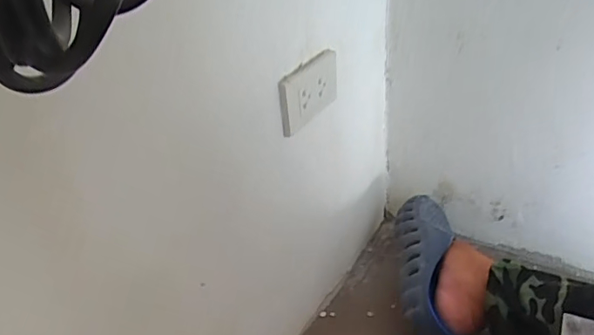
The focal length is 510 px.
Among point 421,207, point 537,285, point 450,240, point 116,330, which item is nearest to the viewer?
point 116,330

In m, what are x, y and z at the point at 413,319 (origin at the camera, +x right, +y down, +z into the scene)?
(0.160, 0.209, 0.707)

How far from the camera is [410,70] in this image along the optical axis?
37.13 inches

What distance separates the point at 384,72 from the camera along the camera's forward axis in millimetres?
887

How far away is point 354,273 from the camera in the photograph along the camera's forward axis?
896 mm

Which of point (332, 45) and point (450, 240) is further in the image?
point (450, 240)

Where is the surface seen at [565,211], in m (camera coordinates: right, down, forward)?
(0.440, 0.072, 0.840)

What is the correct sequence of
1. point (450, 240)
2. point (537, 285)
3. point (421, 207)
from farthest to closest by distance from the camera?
point (421, 207)
point (450, 240)
point (537, 285)

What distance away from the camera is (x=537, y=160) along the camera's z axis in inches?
32.91

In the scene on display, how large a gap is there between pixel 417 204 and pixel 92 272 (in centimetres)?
54.1

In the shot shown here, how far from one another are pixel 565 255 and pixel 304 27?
0.60 m

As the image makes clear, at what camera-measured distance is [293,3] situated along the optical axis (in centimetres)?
53.6

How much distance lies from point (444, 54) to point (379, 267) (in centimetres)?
40.9

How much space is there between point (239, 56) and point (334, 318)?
0.43 metres

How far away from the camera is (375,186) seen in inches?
39.03

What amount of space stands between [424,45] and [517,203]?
1.059 feet

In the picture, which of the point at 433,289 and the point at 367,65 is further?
the point at 367,65

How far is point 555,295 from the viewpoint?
25.44 inches

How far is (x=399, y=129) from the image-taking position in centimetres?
99.9

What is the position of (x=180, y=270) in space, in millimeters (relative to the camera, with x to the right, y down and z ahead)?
(-142, 126, 626)

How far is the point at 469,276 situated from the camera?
0.73 metres

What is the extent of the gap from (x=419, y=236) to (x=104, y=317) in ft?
1.56

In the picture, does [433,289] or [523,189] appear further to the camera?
[523,189]
